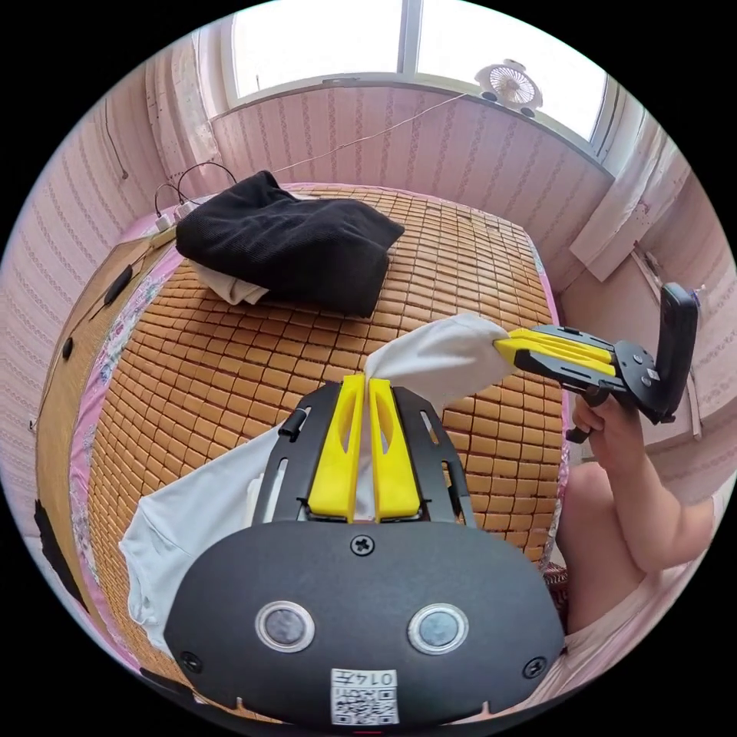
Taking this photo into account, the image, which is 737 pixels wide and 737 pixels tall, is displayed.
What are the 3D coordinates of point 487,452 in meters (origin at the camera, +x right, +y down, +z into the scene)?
(0.154, 0.102, 0.252)

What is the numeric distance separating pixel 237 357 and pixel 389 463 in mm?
311

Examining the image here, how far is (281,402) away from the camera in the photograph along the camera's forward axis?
0.273 metres

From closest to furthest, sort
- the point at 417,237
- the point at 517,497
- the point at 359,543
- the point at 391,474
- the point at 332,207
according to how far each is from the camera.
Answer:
the point at 359,543 < the point at 391,474 < the point at 517,497 < the point at 332,207 < the point at 417,237

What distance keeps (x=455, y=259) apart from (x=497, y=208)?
925 millimetres

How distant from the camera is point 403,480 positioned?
68mm

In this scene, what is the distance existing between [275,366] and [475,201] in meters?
1.255

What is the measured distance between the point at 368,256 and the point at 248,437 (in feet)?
0.970

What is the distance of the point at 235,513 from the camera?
8.19 inches

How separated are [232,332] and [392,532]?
0.368 meters

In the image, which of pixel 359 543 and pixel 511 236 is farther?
pixel 511 236

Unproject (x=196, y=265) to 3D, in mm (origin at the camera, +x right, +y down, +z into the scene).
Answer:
(-307, -192, 275)

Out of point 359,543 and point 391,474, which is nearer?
point 359,543

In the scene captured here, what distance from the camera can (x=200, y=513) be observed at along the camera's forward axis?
0.200 m

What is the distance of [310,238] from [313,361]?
0.557 feet

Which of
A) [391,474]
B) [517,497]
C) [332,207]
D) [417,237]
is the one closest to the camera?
[391,474]

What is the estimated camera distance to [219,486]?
22.0 centimetres

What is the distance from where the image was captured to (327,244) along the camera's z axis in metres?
0.254

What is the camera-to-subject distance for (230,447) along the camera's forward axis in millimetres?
248

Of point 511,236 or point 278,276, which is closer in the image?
point 278,276

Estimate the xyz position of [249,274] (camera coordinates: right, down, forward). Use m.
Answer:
(-0.172, -0.142, 0.259)

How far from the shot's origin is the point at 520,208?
2.523 ft

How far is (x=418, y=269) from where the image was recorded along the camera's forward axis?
369mm
